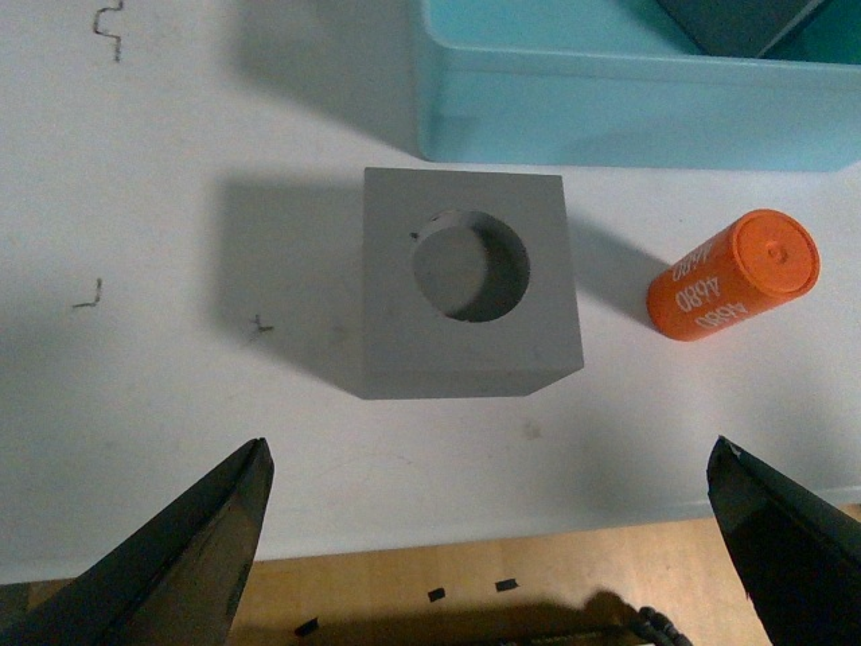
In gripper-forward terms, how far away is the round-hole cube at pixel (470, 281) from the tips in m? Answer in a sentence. The round-hole cube at pixel (470, 281) lies ahead of the gripper tips, along the gripper axis, by 0.138 meters.
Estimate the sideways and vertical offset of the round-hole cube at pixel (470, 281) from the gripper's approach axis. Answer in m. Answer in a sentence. The in-plane displacement from the gripper axis to the round-hole cube at pixel (470, 281) amounts to 0.009 meters right and 0.030 meters down.
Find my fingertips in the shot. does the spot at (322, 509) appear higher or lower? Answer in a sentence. The spot at (322, 509) is lower in the shot.
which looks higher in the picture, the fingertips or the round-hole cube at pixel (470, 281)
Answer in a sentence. The round-hole cube at pixel (470, 281) is higher in the picture.
